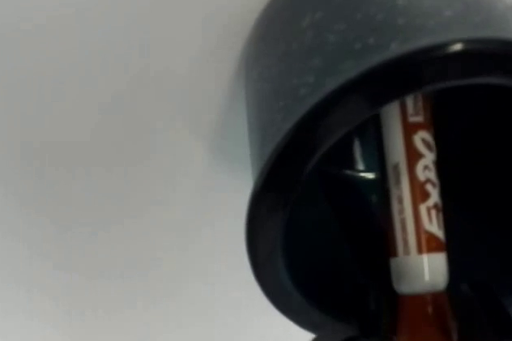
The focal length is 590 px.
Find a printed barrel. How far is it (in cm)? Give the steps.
Position in the image: (411, 178)
Opposite edges: (391, 244), (445, 238)
Apparent span = √((445 − 391)² + (244 − 238)²) = 54 px
True span ≈ 1.5 cm
Depth = focal length × true span / apparent span = 590 × 1.5 / 54 = 16.4 cm
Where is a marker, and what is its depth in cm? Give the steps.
Position in the image: (419, 235)
Opposite edges: (391, 244), (445, 238)
Apparent span = √((445 − 391)² + (244 − 238)²) = 54 px
True span ≈ 1.5 cm
Depth = focal length × true span / apparent span = 590 × 1.5 / 54 = 16.4 cm
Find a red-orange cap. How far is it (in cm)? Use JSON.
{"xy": [425, 329], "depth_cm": 16.8}
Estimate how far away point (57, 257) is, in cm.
25.5
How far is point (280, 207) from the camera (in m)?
0.131
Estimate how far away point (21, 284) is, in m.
0.263
